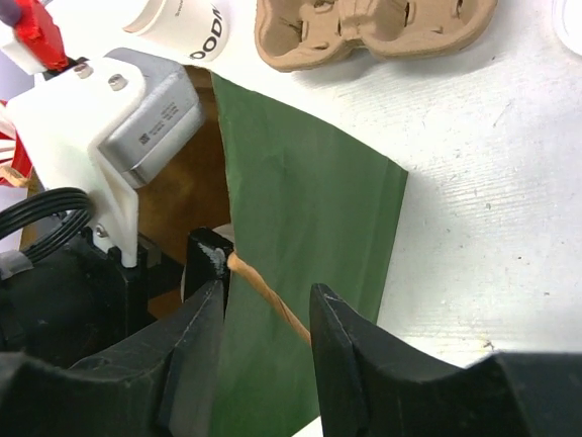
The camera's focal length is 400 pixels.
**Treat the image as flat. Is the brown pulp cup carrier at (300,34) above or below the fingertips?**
The brown pulp cup carrier at (300,34) appears above the fingertips in the image.

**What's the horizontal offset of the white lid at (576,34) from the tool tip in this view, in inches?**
9.1 inches right, roughly.

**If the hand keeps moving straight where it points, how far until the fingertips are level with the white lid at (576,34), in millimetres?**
Approximately 228 millimetres.

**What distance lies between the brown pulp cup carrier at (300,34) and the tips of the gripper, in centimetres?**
I'd put it at 35.4 centimetres.

